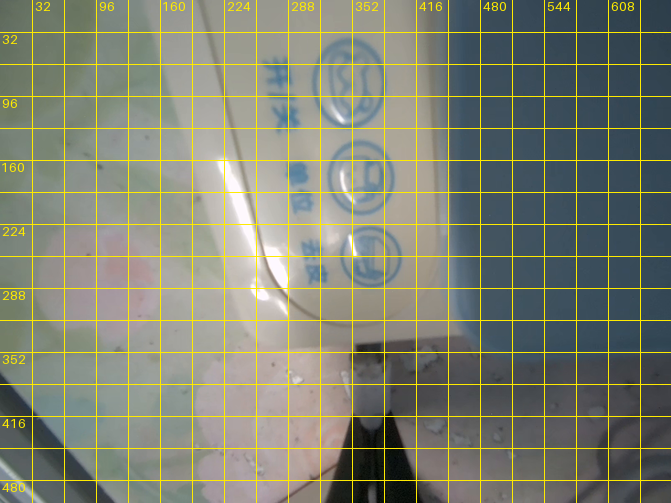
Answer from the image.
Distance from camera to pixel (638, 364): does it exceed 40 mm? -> Yes.
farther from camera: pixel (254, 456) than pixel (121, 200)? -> Yes.
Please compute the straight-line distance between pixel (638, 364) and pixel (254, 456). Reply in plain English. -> distance from pixel (638, 364) to pixel (254, 456) is roughly 137 mm
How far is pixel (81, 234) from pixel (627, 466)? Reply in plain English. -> Pixel (81, 234) and pixel (627, 466) sit about 194 mm from each other.
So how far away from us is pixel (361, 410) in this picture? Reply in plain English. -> The range from the camera to pixel (361, 410) is 81 mm.
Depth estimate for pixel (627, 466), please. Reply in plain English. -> The camera is separated from pixel (627, 466) by 89 mm.
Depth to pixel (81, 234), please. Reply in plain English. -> The camera's distance to pixel (81, 234) comes out to 91 mm.
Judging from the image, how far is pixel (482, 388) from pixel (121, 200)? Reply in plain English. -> A straight line from pixel (482, 388) to pixel (121, 200) would be 121 mm long.
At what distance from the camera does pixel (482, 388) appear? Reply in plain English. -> The distance between the lens and pixel (482, 388) is 88 mm.
